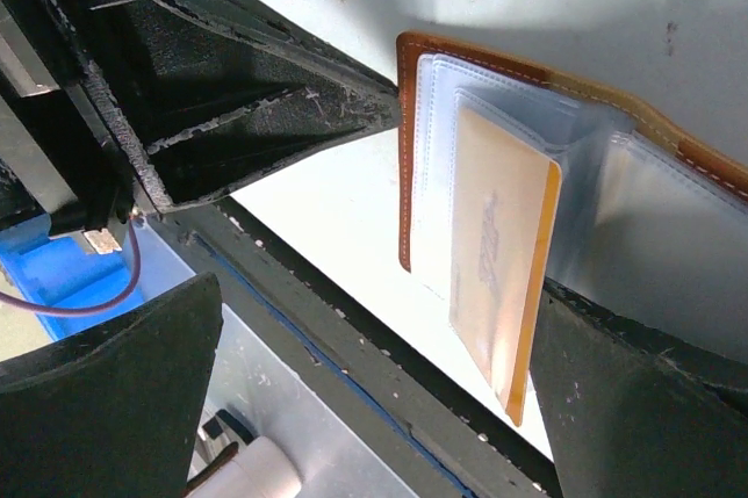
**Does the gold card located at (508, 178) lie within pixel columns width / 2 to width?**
yes

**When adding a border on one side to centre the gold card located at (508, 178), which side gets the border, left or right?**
right

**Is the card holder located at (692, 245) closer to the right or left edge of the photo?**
right

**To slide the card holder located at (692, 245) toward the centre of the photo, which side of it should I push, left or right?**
right

